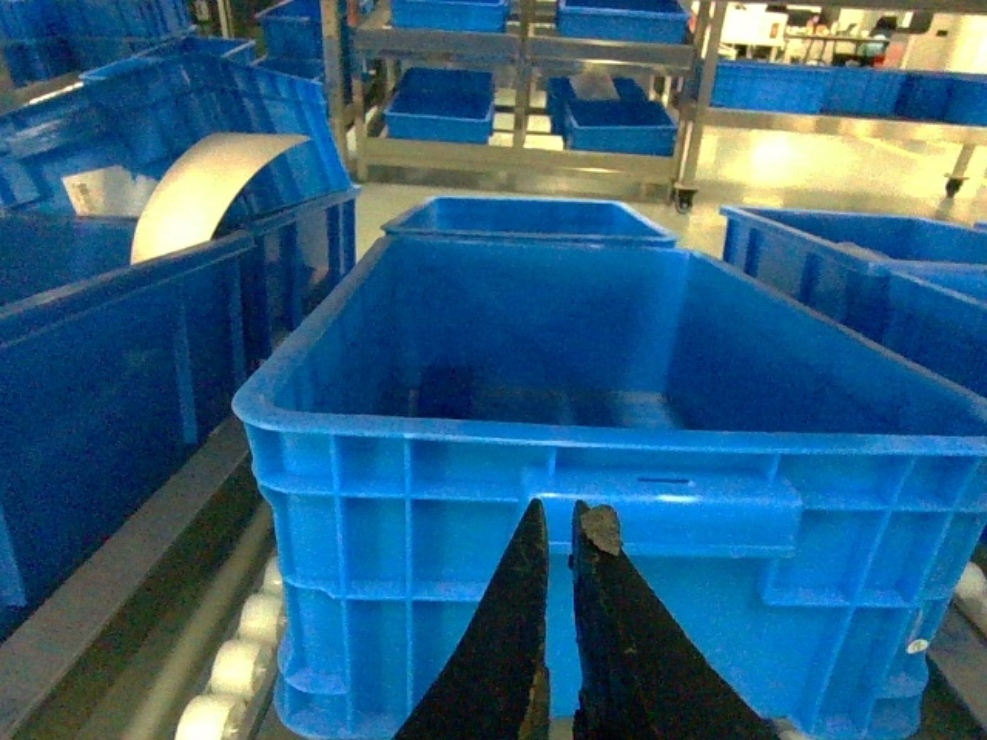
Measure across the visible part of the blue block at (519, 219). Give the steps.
True size ~ 32.1 cm
Edges: (400, 216), (656, 224)
Size in pixels = sqrt((656 - 400)**2 + (224 - 216)**2) = 256 px
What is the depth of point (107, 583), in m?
0.342
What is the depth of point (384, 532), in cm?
23.9
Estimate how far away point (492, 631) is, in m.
0.070
